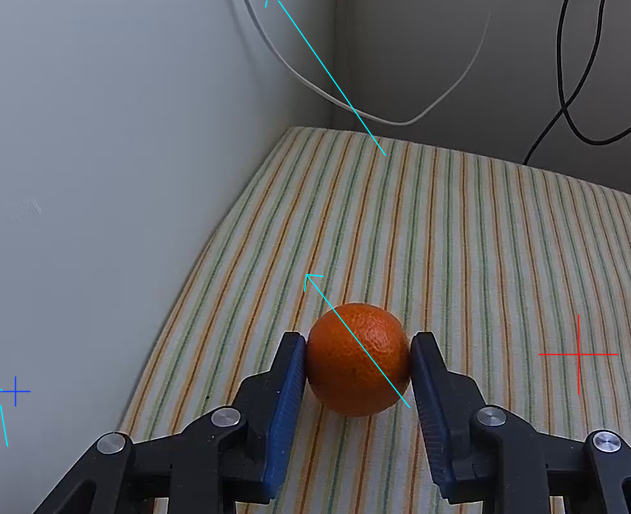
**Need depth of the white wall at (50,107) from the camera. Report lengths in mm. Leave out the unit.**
80

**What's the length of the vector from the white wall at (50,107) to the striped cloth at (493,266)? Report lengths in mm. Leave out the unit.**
187

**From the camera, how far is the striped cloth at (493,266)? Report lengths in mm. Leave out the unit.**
174

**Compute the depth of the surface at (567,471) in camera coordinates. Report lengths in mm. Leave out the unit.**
55

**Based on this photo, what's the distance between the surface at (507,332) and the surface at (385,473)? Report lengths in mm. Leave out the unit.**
79

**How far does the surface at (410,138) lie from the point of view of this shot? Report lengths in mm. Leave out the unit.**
363

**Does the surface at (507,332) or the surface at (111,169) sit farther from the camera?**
surface at (507,332)

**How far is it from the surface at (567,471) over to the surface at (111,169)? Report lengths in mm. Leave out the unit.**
145

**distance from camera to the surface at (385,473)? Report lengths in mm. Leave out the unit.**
119

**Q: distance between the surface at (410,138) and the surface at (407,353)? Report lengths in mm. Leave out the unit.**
296

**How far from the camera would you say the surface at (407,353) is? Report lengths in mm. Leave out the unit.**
113

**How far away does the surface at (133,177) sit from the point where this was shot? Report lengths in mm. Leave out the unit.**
125

